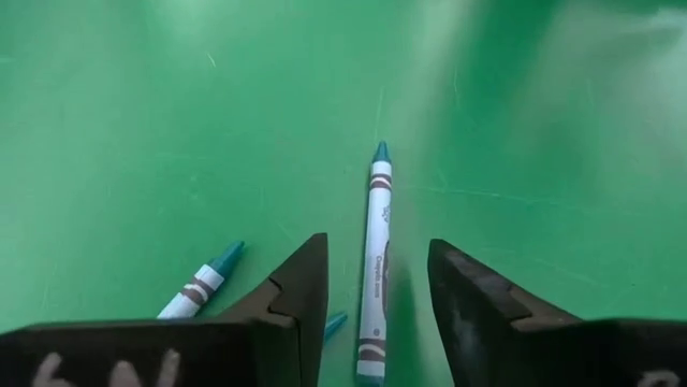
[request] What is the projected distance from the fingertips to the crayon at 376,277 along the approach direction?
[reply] 0.7 centimetres or so.
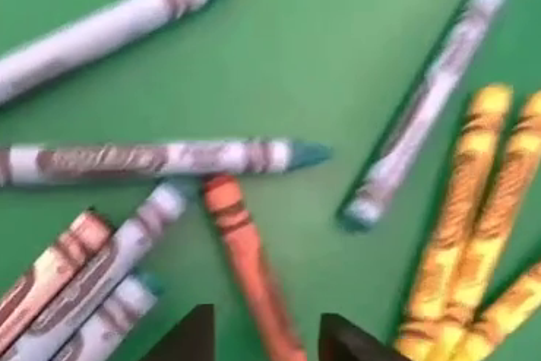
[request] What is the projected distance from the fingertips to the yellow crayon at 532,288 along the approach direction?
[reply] 3.1 centimetres or so.
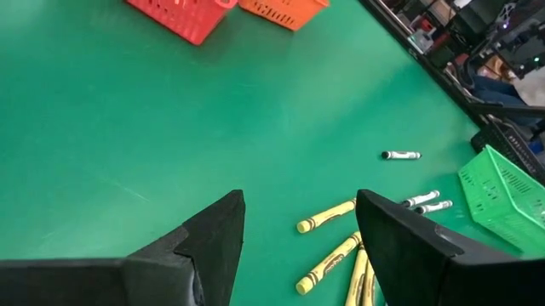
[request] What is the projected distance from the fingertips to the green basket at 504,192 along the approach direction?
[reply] 20.5 centimetres or so.
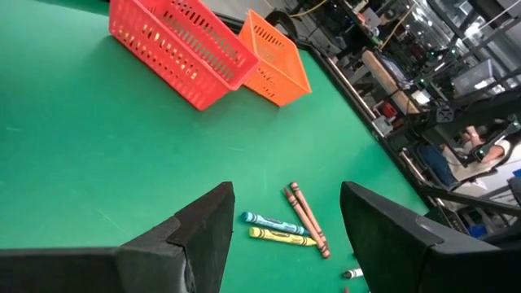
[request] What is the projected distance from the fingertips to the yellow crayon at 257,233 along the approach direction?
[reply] 10.4 centimetres or so.
